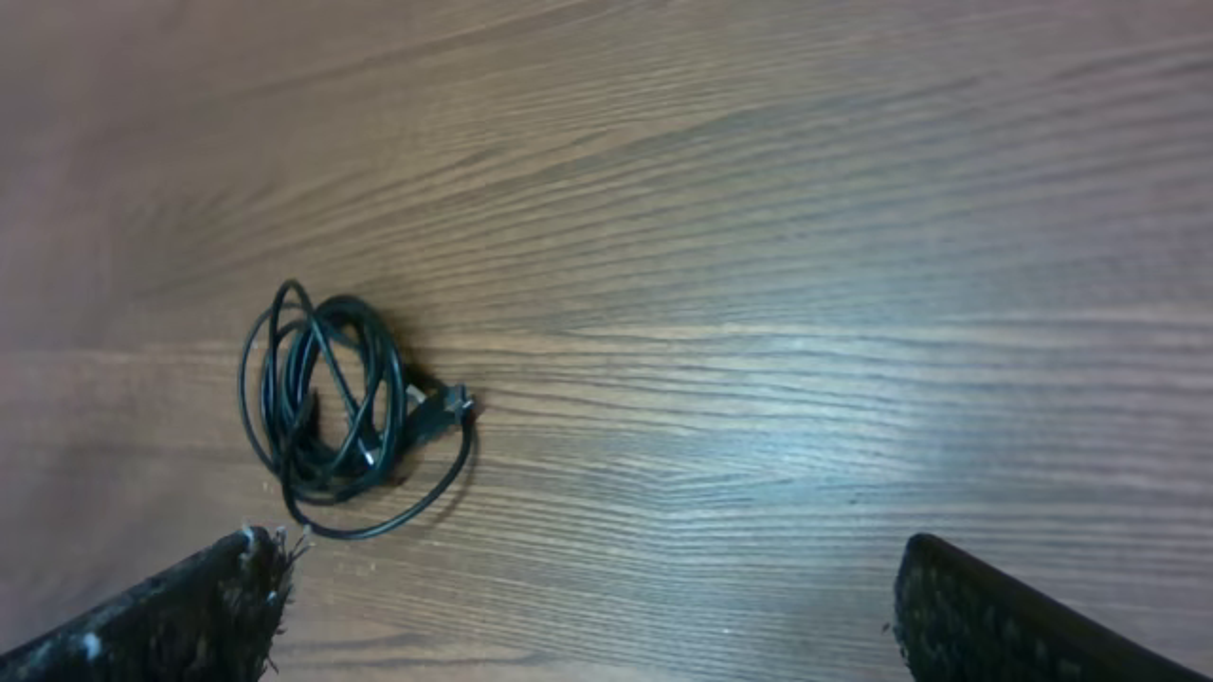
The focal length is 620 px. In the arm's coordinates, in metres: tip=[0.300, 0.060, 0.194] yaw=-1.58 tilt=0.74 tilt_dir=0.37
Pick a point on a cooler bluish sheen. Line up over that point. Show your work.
Cooler bluish sheen: at (760, 436)
Where the gripper would land: (745, 518)
Gap right in the image ~ 0.009 m
Gap up in the image ~ 0.037 m
Image right, in the arm's axes = (cos(yaw), sin(yaw)) = (cos(-1.58), sin(-1.58)) = (-0.009, -1.000)
Image up, in the arm's axes = (-sin(yaw), cos(yaw)) = (1.000, -0.009)
Move = gap right * image right + gap up * image up = 0.009 * (-0.009, -1.000) + 0.037 * (1.000, -0.009) = (0.037, -0.009) m
Goal = tip + move = (0.300, 0.060) + (0.037, -0.009) = (0.337, 0.051) m
Length of the move = sqrt(0.037**2 + (-0.009)**2) = 0.038 m
Already lined up (within 0.02 m)? 0.038 >= 0.02, so no
